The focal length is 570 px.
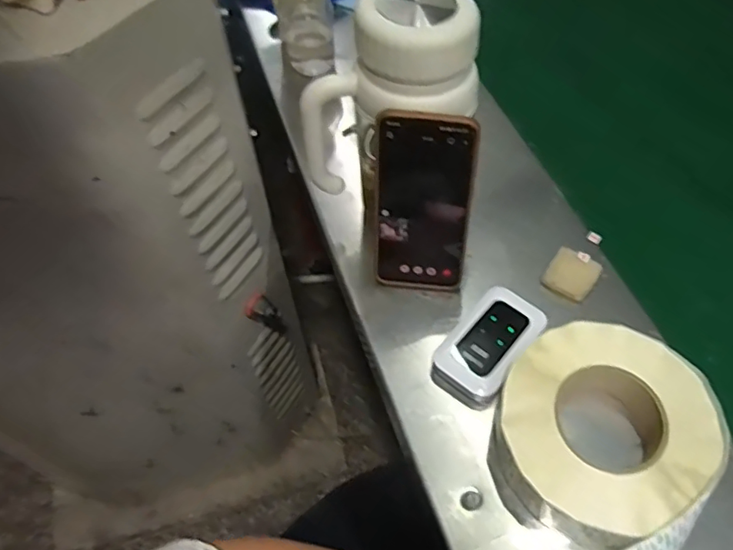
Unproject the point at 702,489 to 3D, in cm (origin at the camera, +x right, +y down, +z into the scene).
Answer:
(22.3, 14.2, 34.9)

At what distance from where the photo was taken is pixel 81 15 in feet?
1.495

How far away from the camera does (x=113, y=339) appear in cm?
69.4

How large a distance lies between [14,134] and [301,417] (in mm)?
782

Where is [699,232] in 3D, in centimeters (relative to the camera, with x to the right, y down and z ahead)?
(50.3, -6.4, 80.1)

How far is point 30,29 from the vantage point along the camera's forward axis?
44.7 cm

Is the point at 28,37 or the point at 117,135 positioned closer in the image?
the point at 28,37

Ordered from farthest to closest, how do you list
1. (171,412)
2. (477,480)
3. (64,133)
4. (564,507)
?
(171,412), (64,133), (477,480), (564,507)

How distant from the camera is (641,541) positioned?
33.6cm

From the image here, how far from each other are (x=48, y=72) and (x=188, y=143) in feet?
0.459

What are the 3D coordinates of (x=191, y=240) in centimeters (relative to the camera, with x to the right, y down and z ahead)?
(-17.6, -3.5, 62.9)

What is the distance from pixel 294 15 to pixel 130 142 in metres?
0.269

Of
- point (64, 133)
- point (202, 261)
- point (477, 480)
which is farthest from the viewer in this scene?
point (202, 261)

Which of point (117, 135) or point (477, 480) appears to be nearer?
point (477, 480)

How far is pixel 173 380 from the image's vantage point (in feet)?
2.624

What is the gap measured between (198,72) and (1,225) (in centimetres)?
21.1

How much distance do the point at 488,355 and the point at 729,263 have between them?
21.47 inches

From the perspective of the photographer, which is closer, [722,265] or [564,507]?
[564,507]

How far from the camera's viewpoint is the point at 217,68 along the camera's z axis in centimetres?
55.4

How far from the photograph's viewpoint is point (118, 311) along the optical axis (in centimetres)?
65.5

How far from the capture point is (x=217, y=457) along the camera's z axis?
3.316ft

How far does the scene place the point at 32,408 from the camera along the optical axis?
772mm

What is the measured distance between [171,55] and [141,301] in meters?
0.273
